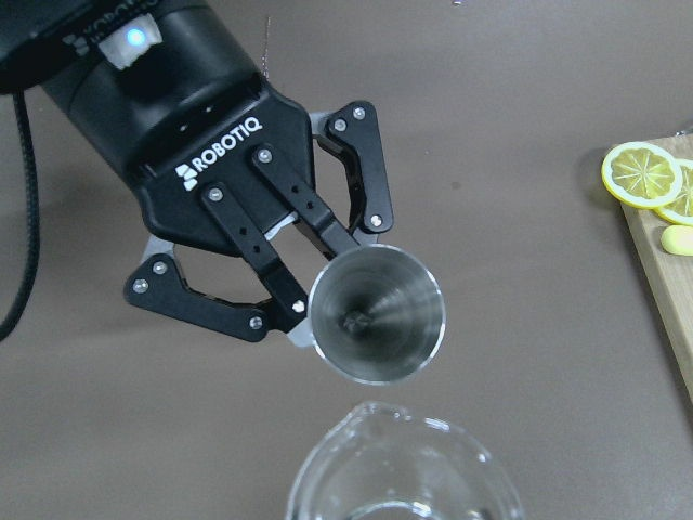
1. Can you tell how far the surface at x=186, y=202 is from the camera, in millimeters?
201 mm
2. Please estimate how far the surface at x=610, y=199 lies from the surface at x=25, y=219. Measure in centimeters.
46.9 cm
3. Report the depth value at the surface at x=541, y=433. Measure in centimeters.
35.2 cm
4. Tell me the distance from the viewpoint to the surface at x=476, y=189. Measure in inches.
16.1 in
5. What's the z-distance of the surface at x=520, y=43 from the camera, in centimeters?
45.7 cm
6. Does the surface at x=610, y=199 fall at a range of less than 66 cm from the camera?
yep
